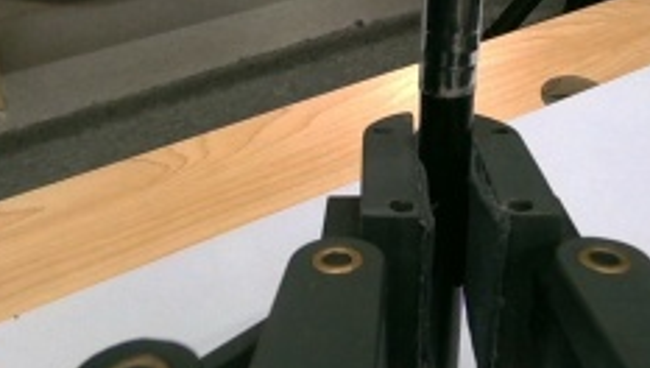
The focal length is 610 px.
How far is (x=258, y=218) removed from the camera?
1.105ft

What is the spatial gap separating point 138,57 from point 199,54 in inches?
5.72

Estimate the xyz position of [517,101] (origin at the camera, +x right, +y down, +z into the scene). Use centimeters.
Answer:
(12.9, -5.5, 39.4)

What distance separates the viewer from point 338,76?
1397 mm

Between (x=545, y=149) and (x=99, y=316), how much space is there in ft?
0.799

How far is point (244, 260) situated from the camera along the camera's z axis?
0.294 m

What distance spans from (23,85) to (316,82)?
0.664 m

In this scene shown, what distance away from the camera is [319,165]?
361 mm

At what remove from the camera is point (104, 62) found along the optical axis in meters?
1.464

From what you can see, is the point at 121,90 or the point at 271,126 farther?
the point at 121,90

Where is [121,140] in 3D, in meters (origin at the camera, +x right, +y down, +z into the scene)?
(-0.417, -0.092, 1.284)

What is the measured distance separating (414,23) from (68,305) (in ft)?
4.519

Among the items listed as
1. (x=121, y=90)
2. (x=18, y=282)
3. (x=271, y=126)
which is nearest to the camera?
(x=18, y=282)

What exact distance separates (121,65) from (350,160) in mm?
1223

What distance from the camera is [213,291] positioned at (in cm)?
28.4

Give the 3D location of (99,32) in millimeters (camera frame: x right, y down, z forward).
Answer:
(-567, -386, 1548)

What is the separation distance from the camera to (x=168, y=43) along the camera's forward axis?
1507mm

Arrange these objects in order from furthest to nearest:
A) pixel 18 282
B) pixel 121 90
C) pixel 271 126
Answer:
1. pixel 121 90
2. pixel 271 126
3. pixel 18 282

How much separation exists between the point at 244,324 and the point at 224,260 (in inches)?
1.42

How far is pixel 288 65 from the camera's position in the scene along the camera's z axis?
1429 millimetres

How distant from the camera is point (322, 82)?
4.540ft

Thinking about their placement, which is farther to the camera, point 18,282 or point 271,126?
point 271,126
